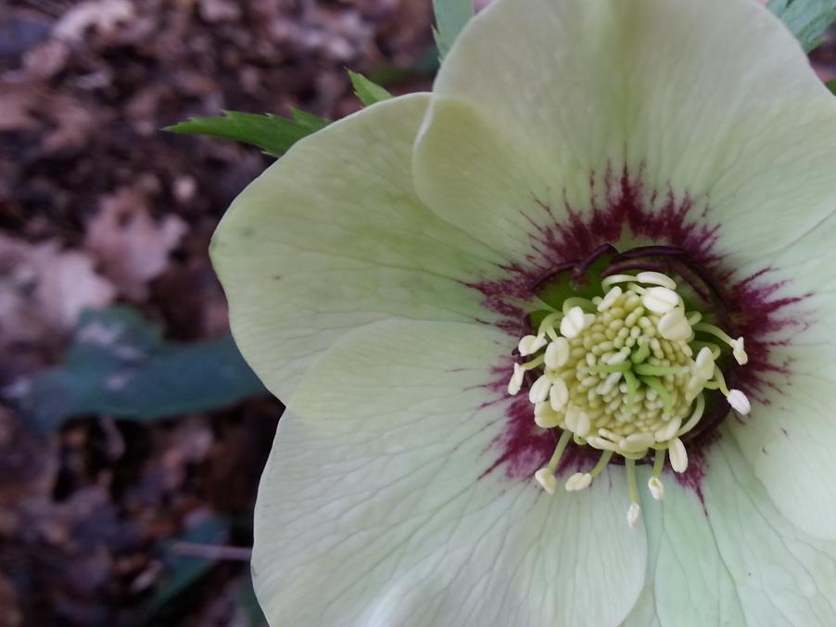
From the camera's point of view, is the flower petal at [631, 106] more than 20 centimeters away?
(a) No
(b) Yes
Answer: (a)
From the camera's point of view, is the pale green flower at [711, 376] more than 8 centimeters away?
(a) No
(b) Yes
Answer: (b)
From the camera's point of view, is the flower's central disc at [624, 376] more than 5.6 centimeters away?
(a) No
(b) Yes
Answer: (b)
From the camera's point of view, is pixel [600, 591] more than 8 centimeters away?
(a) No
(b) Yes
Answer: (b)
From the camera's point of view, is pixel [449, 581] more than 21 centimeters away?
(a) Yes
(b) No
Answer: (b)
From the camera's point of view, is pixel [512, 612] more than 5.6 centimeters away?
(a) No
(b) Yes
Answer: (b)
